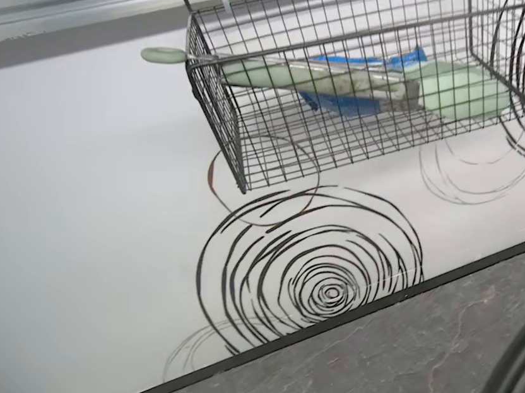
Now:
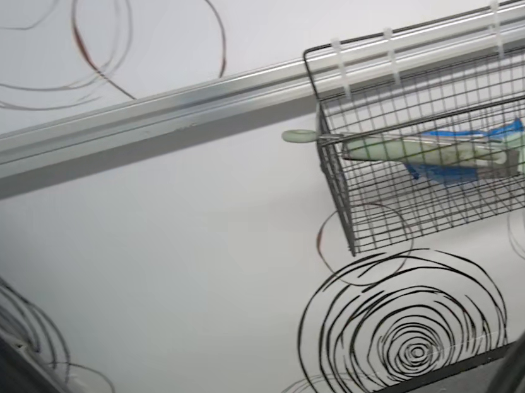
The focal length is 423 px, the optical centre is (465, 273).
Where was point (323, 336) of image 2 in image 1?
[226, 280]
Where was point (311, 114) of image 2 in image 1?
[183, 29]
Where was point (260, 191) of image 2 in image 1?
[132, 119]
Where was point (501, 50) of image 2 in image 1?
out of view
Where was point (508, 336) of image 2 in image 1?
[424, 272]
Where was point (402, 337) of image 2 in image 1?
[315, 279]
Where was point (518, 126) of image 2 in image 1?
[420, 55]
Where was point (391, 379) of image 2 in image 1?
[305, 321]
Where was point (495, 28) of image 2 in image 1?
out of view
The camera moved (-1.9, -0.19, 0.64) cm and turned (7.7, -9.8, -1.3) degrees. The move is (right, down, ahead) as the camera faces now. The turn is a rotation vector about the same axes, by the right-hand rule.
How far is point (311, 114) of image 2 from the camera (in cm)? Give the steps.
Same point in image 1: (183, 29)
Lens distortion: small, but non-square pixels can throw off triangulation
Depth by eye ≈ 45.6 cm
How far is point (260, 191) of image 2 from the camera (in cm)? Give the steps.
Same point in image 1: (132, 119)
Lens distortion: small, but non-square pixels can throw off triangulation
Depth by eye ≈ 48.8 cm
